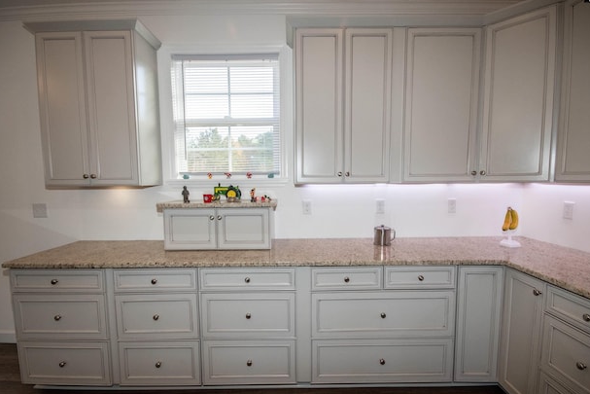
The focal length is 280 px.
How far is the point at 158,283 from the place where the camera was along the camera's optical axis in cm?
188

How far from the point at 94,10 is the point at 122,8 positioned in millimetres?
239

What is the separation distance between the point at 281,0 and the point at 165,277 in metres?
2.33

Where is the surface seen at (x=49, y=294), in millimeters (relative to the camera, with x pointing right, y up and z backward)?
(-1688, -667, -1869)

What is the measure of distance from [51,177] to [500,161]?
3402mm

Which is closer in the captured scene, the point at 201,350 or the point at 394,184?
the point at 201,350

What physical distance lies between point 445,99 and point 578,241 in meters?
1.42

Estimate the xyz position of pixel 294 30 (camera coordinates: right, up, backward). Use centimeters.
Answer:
(-1, 123, -206)

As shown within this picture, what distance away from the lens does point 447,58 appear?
81.7 inches

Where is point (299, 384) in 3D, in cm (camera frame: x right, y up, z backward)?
(3, -134, -196)

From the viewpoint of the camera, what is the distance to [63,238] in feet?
8.08

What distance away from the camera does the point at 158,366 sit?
74.9 inches

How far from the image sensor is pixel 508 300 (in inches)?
72.2

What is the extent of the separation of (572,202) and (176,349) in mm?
3072

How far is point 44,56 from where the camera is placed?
2.02 m

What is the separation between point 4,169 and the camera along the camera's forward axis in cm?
242

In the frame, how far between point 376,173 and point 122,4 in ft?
8.21

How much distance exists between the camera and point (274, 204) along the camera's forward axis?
2117 millimetres

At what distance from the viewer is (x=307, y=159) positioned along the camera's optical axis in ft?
7.01

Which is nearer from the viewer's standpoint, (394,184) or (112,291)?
(112,291)

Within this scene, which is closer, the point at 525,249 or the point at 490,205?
the point at 525,249
